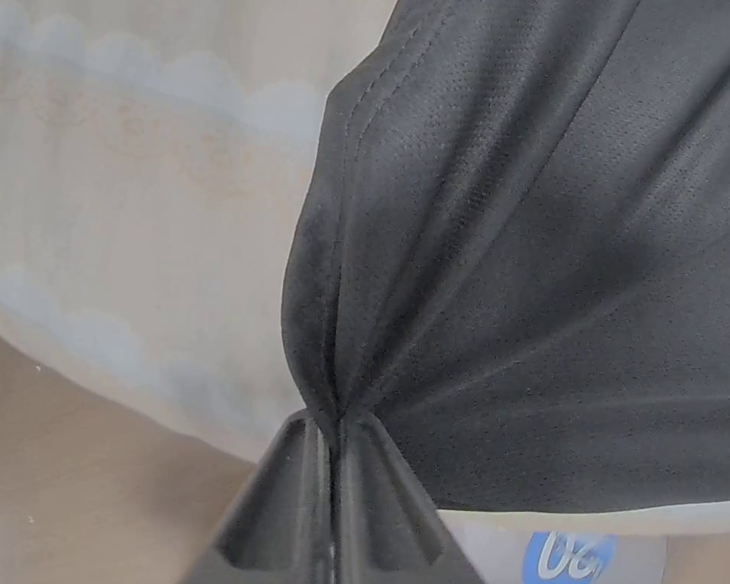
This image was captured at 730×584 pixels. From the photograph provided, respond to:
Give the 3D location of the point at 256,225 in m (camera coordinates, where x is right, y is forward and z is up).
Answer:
(-0.027, 0.095, 0.016)

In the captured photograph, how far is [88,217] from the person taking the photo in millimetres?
89

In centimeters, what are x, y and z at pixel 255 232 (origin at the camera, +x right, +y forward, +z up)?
(-2.7, 9.5, 1.5)

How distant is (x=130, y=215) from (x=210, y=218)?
0.022 m

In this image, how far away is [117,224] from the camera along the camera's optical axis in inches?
3.57

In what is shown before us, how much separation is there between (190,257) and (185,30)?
0.068 meters

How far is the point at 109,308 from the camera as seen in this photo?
9.2cm

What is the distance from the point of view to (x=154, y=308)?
0.093m

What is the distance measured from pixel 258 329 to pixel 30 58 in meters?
0.113

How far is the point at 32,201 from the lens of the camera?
8.7 cm

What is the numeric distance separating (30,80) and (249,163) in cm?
8.0

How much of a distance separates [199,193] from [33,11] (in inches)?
3.78

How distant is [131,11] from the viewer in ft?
0.289

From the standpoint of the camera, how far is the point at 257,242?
0.313 feet

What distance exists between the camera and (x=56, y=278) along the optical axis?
9.0 centimetres

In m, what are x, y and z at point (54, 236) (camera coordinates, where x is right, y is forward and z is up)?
(-0.085, 0.089, 0.012)

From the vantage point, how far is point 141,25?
0.089 metres
